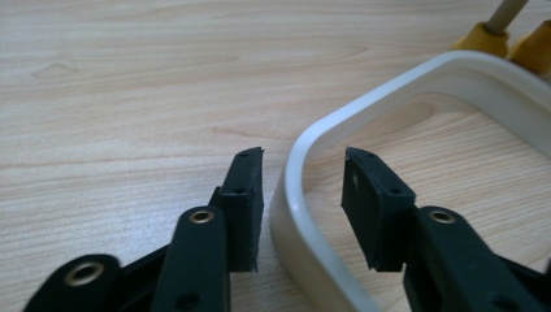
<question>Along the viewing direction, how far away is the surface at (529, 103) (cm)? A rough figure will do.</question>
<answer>17</answer>
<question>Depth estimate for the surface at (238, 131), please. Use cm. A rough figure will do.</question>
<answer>15</answer>
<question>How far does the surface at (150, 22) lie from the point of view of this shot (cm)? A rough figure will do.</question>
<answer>19</answer>
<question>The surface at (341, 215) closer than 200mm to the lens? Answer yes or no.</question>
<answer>Yes.</answer>
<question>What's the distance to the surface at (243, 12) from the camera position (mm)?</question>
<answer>215</answer>
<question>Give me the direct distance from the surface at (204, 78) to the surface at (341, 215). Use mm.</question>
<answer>111</answer>
